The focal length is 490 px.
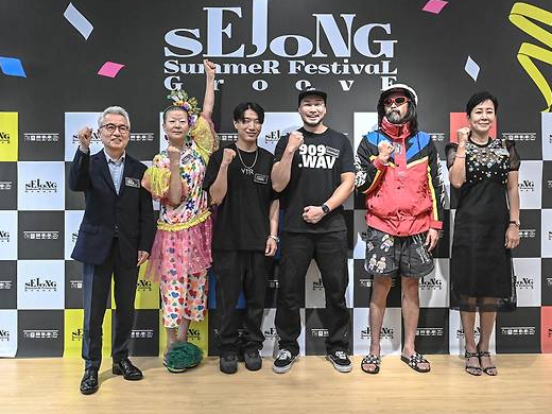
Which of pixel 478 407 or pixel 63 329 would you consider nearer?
pixel 478 407

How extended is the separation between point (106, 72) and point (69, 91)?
264 millimetres

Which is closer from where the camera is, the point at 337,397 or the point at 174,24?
the point at 337,397

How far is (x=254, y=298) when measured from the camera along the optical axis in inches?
111

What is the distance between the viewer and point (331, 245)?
2.80 metres

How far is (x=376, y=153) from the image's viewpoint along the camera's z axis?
2844 millimetres

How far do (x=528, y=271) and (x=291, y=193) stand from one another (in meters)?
1.64

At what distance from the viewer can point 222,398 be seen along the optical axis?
2.46 m

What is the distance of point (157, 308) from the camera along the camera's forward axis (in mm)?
3146

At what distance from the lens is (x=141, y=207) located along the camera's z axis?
2671 mm

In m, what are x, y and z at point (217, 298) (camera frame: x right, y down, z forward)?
(-0.34, 0.53, 2.85)

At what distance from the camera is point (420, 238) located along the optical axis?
2.79 m

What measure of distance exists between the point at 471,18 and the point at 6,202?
3187 millimetres

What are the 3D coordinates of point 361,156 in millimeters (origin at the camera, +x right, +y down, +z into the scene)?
(506, -298, 2869)

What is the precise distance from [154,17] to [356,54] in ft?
4.27

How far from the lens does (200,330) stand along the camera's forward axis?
312 cm

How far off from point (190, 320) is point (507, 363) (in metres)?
1.93

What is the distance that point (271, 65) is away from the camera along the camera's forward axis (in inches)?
123

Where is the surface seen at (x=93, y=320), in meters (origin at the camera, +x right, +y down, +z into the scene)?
(-0.94, 0.59, 2.58)

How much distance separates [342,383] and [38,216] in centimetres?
214

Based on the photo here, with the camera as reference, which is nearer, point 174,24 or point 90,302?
point 90,302
